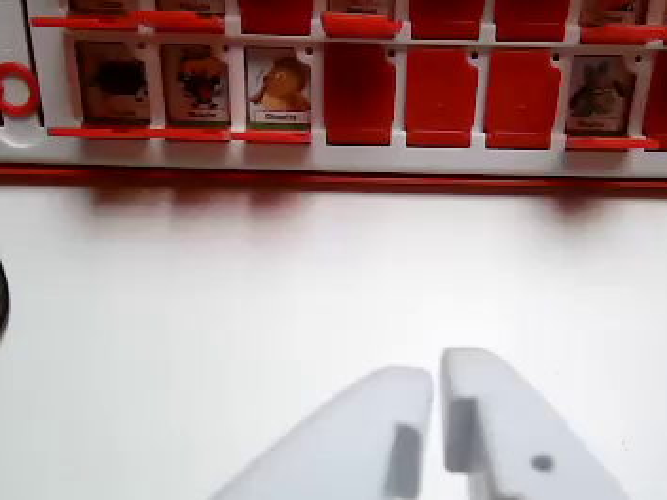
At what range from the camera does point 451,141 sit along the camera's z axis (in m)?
0.261

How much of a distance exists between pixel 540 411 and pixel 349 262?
17.1cm

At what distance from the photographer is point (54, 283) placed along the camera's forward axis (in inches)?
9.89

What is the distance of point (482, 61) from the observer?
25.3 cm

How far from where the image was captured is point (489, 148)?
0.262m

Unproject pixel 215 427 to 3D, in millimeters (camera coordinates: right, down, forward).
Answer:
(-40, 60, 221)

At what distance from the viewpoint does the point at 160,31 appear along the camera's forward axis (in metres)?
0.253

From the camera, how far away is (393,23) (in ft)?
0.794

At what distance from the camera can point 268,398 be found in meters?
0.226

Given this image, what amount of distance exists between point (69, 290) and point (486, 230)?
161 mm

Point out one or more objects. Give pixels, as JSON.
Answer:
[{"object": "black cable", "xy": [0, 288]}]

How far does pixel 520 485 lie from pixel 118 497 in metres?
0.172

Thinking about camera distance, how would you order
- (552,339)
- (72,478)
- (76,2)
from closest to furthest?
(72,478), (552,339), (76,2)

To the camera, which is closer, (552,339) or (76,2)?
(552,339)

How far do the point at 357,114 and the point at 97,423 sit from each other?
148 millimetres

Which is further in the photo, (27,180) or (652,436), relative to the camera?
(27,180)

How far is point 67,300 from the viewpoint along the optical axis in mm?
247

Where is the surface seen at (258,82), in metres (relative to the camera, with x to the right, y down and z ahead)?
(-0.029, -0.065, 0.263)
